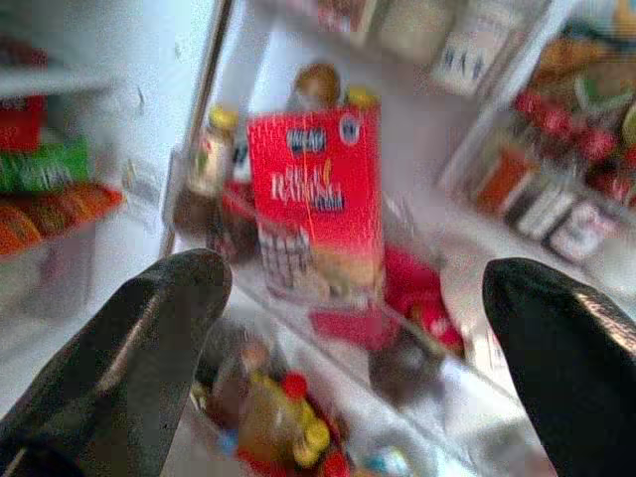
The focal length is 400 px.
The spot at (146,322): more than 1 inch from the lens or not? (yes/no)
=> yes
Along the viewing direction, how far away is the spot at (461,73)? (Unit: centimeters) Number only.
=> 32.1
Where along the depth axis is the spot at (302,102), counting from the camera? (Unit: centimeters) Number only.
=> 43.2
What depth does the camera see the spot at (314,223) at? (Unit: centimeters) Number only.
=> 38.9
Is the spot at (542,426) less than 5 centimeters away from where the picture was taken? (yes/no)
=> no
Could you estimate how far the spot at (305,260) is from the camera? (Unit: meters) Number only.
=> 0.406
